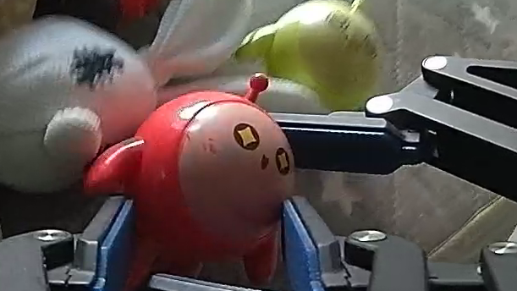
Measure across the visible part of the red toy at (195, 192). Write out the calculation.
Actual size: about 4.3 cm
Opposite edges: (165, 104), (219, 260)
Size in pixels = sqrt((219 - 165)^2 + (260 - 104)^2) = 165 px
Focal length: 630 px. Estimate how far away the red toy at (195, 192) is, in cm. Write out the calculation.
Distance from the camera = focal length * actual size / size in pixels = 630 * 4.3 / 165 = 16.4 cm
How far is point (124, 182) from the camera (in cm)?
15.7
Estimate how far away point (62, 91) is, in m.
0.17
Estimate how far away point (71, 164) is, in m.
0.17
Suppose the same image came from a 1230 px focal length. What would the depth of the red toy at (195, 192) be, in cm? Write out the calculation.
Distance from the camera = focal length * actual size / size in pixels = 1230 * 4.3 / 165 = 32.1 cm
